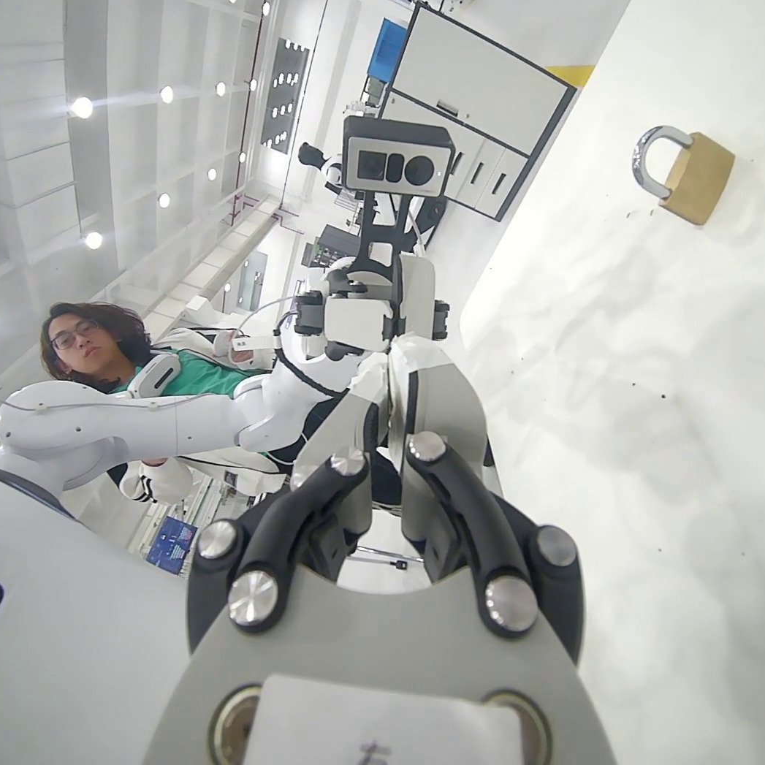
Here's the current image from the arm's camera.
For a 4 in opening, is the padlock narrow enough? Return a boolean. True
